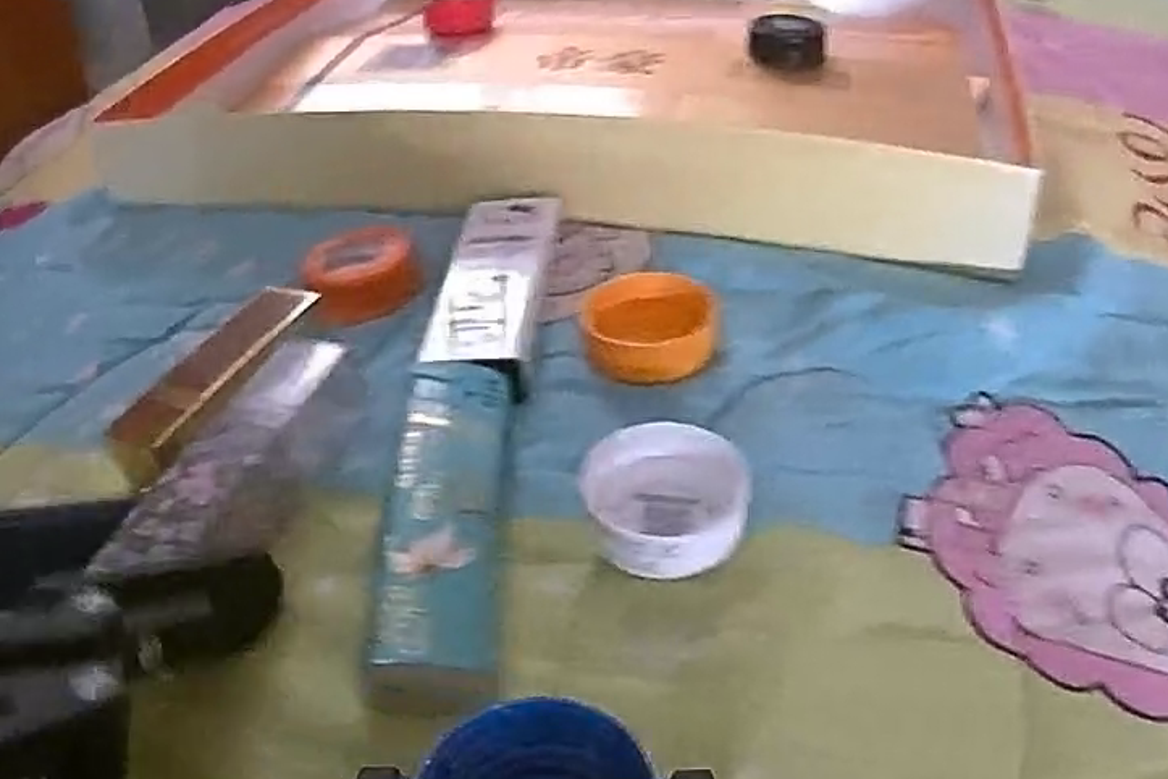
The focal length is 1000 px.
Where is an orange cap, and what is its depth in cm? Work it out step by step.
Position in the image: (647, 325)
Edges: (582, 327), (716, 327)
Apparent size = 716 - 582 = 134 px
Physical size ≈ 3.1 cm
Depth = focal length * physical size / apparent size = 1000 * 3.1 / 134 = 23.1 cm
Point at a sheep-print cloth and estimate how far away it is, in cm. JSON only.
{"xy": [1113, 647], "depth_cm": 16.0}
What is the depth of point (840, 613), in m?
0.171
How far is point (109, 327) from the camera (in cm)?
26.2
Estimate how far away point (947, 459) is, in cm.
19.5
